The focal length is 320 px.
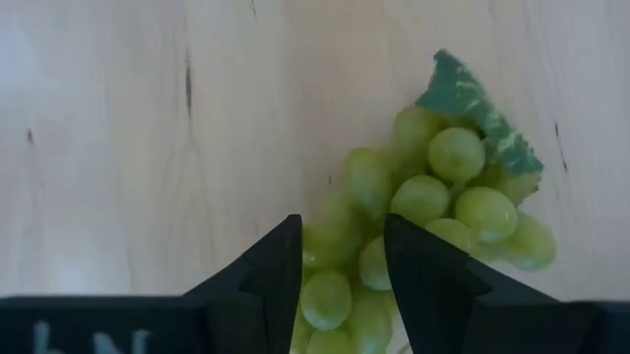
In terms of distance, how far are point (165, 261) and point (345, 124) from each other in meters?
0.105

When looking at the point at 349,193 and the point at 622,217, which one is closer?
the point at 349,193

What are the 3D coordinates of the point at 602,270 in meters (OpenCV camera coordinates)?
(0.122, 0.040, 0.133)

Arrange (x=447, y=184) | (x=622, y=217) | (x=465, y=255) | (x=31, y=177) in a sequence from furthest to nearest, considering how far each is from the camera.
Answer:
(x=31, y=177), (x=622, y=217), (x=447, y=184), (x=465, y=255)

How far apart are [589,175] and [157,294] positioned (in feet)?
0.657

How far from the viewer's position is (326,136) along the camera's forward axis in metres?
0.144

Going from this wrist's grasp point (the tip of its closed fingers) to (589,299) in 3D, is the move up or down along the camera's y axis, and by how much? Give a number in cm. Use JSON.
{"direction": "down", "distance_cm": 3.3}

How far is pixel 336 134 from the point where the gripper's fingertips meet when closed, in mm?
51

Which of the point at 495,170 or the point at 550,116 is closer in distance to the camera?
the point at 495,170

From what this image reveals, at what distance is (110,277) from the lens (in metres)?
0.151

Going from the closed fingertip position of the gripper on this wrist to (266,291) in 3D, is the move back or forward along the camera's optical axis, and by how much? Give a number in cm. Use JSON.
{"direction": "back", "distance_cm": 5.0}

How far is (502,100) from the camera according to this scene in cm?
13.8

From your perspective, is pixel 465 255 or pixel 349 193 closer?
pixel 465 255

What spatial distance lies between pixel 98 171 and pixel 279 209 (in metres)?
0.090

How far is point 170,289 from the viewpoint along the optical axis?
149 mm

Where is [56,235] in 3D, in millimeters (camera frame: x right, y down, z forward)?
(-126, 29, 154)

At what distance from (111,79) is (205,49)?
0.049m

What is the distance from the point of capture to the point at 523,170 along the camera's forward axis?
0.105 metres

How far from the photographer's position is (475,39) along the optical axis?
13.9 centimetres

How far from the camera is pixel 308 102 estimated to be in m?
0.145

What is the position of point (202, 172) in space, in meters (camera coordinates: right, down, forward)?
(-0.052, -0.002, 0.148)

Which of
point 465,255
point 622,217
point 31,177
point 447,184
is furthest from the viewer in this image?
point 31,177

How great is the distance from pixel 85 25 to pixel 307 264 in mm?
159

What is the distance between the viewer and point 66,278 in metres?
0.153

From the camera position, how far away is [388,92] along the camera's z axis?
142mm

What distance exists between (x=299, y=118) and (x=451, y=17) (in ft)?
0.265

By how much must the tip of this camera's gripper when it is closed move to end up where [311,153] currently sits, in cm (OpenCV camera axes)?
(-1.2, -2.9, 3.5)
